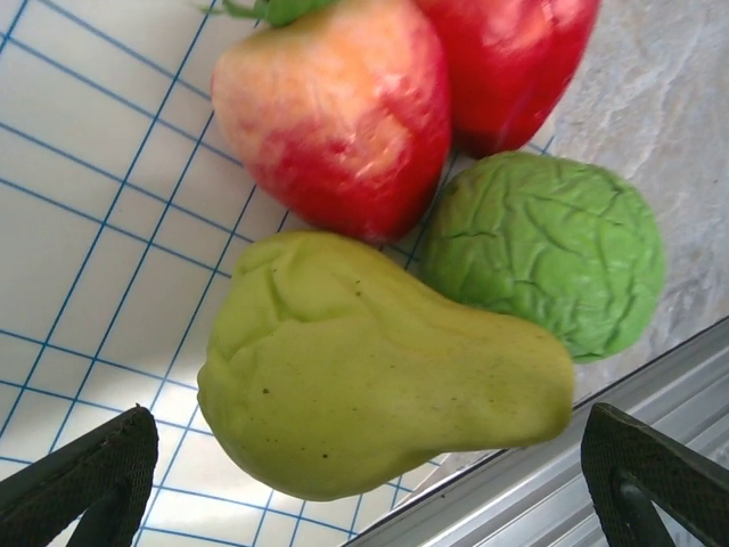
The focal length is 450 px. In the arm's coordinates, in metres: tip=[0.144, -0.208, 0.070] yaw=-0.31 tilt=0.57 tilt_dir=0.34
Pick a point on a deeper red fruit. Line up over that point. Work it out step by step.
Deeper red fruit: at (513, 57)
Spot straight below the gripper: (369, 429)
Error right in the image ~ 0.053 m
Error up in the image ~ 0.087 m
Image right, in the arm's axes = (cos(yaw), sin(yaw)) = (cos(-0.31), sin(-0.31)) = (0.952, -0.305)
Image up, in the arm's axes = (-sin(yaw), cos(yaw)) = (0.305, 0.952)
Move = error right * image right + error up * image up = 0.053 * (0.952, -0.305) + 0.087 * (0.305, 0.952) = (0.077, 0.067) m
New position = tip + move = (0.144, -0.208) + (0.077, 0.067) = (0.221, -0.141) m
Distance to move = sqrt(0.077**2 + 0.067**2) = 0.102 m
Lined up to begin with (within 0.02 m)? 0.102 >= 0.02, so no
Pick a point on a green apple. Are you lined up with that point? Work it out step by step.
Green apple: at (541, 256)
Spot straight below the gripper: (369, 429)
Error right in the image ~ 0.048 m
Error up in the image ~ 0.035 m
Image right, in the arm's axes = (cos(yaw), sin(yaw)) = (cos(-0.31), sin(-0.31)) = (0.952, -0.305)
Image up, in the arm's axes = (-sin(yaw), cos(yaw)) = (0.305, 0.952)
Move = error right * image right + error up * image up = 0.048 * (0.952, -0.305) + 0.035 * (0.305, 0.952) = (0.056, 0.019) m
New position = tip + move = (0.144, -0.208) + (0.056, 0.019) = (0.200, -0.189) m
Distance to move = sqrt(0.056**2 + 0.019**2) = 0.059 m
Lined up (within 0.02 m)? 0.059 >= 0.02, so no
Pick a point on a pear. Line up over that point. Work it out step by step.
Pear: at (376, 364)
Spot straight below the gripper: (369, 429)
Error right in the image ~ -0.003 m
Error up in the image ~ 0.019 m
Image right, in the arm's axes = (cos(yaw), sin(yaw)) = (cos(-0.31), sin(-0.31)) = (0.952, -0.305)
Image up, in the arm's axes = (-sin(yaw), cos(yaw)) = (0.305, 0.952)
Move = error right * image right + error up * image up = -0.003 * (0.952, -0.305) + 0.019 * (0.305, 0.952) = (0.003, 0.019) m
New position = tip + move = (0.144, -0.208) + (0.003, 0.019) = (0.147, -0.189) m
Distance to move = sqrt(0.003**2 + 0.019**2) = 0.019 m
Lined up to begin with (within 0.02 m)? 0.019 < 0.02, so yes
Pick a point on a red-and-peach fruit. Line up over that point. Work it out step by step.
Red-and-peach fruit: at (342, 115)
Spot straight below the gripper: (369, 429)
Error right in the image ~ 0.000 m
Error up in the image ~ 0.067 m
Image right, in the arm's axes = (cos(yaw), sin(yaw)) = (cos(-0.31), sin(-0.31)) = (0.952, -0.305)
Image up, in the arm's axes = (-sin(yaw), cos(yaw)) = (0.305, 0.952)
Move = error right * image right + error up * image up = 0.000 * (0.952, -0.305) + 0.067 * (0.305, 0.952) = (0.020, 0.064) m
New position = tip + move = (0.144, -0.208) + (0.020, 0.064) = (0.164, -0.144) m
Distance to move = sqrt(0.020**2 + 0.064**2) = 0.067 m
Lined up to begin with (within 0.02 m)? 0.067 >= 0.02, so no
